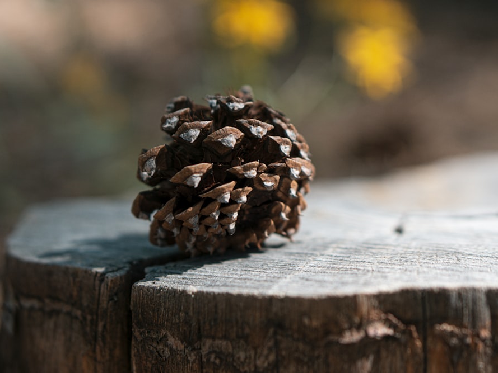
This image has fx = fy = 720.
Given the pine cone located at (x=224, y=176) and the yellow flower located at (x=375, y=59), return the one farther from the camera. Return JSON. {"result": "yellow flower"}
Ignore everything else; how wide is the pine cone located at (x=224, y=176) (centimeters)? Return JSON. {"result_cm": 6.4}
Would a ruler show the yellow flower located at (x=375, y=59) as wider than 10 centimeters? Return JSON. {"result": false}
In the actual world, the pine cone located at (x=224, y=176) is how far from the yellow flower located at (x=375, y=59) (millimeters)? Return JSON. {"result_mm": 251}
